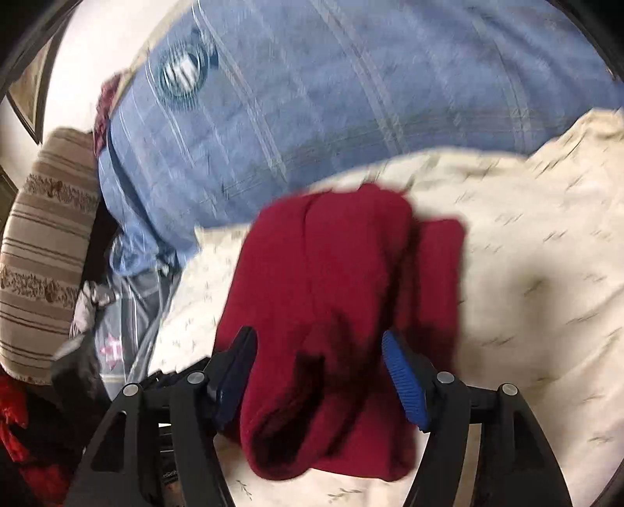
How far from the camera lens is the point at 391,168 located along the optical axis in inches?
9.85

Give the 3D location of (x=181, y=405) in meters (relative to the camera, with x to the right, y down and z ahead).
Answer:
(-0.040, 0.041, 0.054)

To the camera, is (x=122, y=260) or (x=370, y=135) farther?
(x=122, y=260)

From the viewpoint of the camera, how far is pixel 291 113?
0.822 ft

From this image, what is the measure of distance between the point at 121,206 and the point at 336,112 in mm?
630

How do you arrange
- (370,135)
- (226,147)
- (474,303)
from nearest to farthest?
(474,303)
(370,135)
(226,147)

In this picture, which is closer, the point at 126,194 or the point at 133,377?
the point at 133,377

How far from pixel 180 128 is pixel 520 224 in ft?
1.57

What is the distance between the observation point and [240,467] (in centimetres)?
14.9

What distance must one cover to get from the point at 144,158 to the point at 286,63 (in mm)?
372

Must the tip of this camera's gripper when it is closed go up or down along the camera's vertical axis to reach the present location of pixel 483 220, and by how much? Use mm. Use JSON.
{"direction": "up", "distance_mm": 78}

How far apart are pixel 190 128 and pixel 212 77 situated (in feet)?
0.32

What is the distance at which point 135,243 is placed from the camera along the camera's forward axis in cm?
51.5

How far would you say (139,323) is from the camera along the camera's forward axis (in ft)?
1.49

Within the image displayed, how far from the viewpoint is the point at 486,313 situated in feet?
0.44

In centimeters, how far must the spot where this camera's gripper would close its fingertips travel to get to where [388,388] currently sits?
5.8

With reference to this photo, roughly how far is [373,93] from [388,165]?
0.286 ft

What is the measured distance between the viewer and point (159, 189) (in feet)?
1.35

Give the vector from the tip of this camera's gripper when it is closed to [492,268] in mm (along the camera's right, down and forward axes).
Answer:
(130, -36, 15)

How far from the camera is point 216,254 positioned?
408 millimetres

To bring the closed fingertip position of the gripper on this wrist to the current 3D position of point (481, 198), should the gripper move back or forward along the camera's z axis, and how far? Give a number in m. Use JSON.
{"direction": "forward", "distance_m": 0.057}

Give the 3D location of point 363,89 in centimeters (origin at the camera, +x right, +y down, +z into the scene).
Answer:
(5.1, -19.4, 20.6)

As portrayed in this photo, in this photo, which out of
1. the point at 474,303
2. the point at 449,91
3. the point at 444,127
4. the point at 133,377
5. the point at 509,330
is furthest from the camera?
the point at 133,377

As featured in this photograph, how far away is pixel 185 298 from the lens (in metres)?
0.40

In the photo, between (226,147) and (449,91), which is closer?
(449,91)

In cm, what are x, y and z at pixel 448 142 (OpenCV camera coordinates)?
(14.3, -13.5, 20.6)

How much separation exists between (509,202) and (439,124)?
10.9cm
